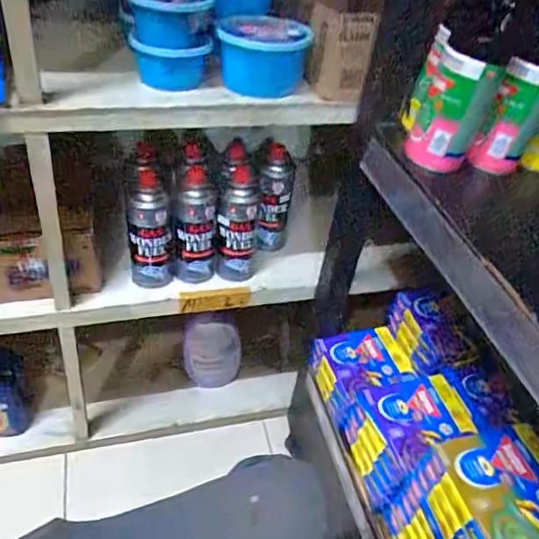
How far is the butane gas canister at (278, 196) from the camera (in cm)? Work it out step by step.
Edges: (280, 143), (270, 251)
True size ~ 17.9 cm
Apparent size = sqrt((280 - 270)**2 + (251 - 143)**2) = 108 px
Focal length ~ 520 px
Distance = focal length * true size / apparent size = 520 * 17.9 / 108 = 86.2 cm
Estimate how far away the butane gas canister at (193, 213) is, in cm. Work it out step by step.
Edges: (195, 143), (195, 283)
True size ~ 21.0 cm
Apparent size = 283 - 143 = 140 px
Distance = focal length * true size / apparent size = 520 * 21.0 / 140 = 78.0 cm
